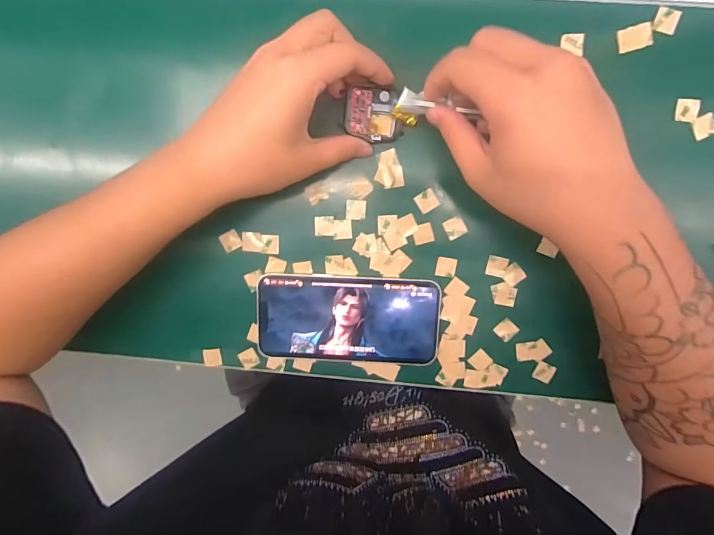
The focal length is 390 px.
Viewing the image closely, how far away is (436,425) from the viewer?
0.305 meters

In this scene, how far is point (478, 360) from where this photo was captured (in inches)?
12.60

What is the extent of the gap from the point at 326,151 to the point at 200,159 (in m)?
0.081

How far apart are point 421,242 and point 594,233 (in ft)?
0.405

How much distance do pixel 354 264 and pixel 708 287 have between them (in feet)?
0.726

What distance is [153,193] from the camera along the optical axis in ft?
0.780

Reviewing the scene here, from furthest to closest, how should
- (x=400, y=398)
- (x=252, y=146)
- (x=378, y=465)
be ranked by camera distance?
(x=400, y=398) → (x=378, y=465) → (x=252, y=146)

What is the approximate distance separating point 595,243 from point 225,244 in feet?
0.848

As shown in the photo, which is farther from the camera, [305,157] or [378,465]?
[378,465]

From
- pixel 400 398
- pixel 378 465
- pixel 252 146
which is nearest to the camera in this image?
pixel 252 146

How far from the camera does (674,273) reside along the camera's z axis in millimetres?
215

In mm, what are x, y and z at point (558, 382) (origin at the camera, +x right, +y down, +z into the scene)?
(165, 94, 316)

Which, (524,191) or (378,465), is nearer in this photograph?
(524,191)

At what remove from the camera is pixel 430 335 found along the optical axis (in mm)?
311

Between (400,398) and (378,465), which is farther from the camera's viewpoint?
(400,398)

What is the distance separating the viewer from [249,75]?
22.7 cm

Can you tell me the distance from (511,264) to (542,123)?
137 millimetres

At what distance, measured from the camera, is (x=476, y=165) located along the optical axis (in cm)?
22.9

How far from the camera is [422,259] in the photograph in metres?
0.308

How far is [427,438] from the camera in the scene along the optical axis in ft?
0.989

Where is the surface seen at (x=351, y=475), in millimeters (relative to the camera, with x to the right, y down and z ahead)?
(-4, 144, 268)

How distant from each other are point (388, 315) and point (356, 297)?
0.030m

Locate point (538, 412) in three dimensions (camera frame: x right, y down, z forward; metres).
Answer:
(0.535, 0.430, 1.144)
